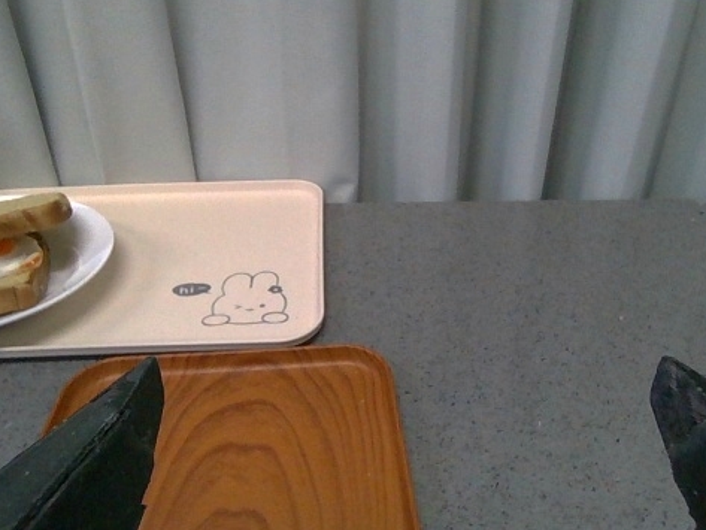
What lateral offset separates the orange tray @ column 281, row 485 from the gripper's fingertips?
0.047 m to the left
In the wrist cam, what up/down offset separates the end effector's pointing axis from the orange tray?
0.226 m down
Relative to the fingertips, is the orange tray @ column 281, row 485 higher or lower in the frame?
lower
